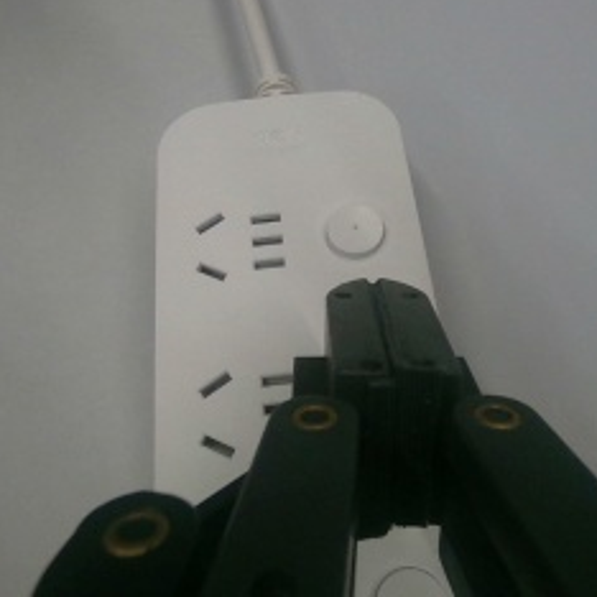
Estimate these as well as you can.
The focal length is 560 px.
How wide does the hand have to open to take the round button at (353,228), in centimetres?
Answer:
Looks like 1.5 cm.
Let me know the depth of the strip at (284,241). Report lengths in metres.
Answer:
The camera is 0.140 m from the strip at (284,241).
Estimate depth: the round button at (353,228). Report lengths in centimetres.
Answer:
Depth: 13.9 cm.
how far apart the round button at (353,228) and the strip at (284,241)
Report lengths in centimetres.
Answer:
Estimated: 1.8 cm.
